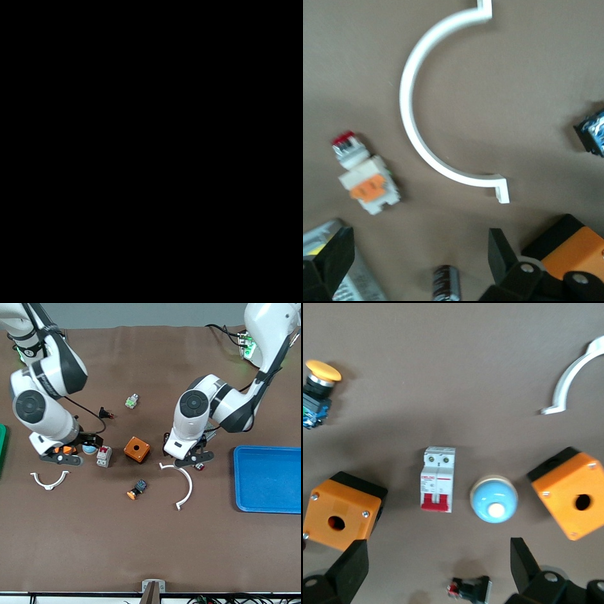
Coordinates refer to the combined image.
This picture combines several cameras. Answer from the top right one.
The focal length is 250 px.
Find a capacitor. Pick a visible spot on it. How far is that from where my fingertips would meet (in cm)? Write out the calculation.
Where the fingertips would meet: pixel (420, 243), depth ≈ 16.4 cm
Capacitor: pixel (447, 284), depth ≈ 24.4 cm
Forward = object depth − fingertip depth = 24.4 − 16.4 = 8.0 cm
Right of the fingertips ≈ 2.1 cm
Down from the fingertips ≈ 7.1 cm
Straight-line distance = √(forward² + right² + down²) = √(8.0² + 2.1² + 7.1²) = 10.9 cm
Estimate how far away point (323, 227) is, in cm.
25.9
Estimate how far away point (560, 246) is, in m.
0.23
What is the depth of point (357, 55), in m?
0.24
